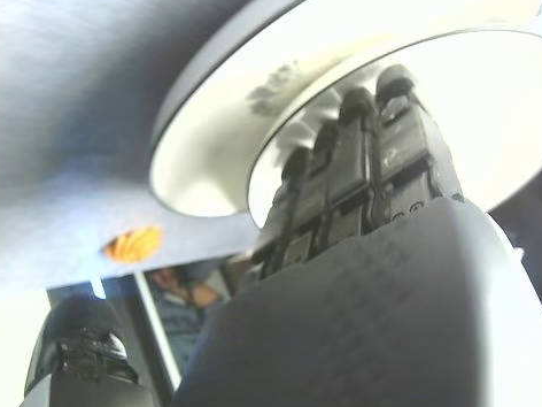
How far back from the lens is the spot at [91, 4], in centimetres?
10.0 centimetres.
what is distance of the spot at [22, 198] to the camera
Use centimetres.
17.1 centimetres.
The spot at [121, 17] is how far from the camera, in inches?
4.3 inches.
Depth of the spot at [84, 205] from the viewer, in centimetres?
20.2 centimetres.
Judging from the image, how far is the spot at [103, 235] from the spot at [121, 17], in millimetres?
176 millimetres.
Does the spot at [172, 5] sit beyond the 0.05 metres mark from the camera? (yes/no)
Yes.
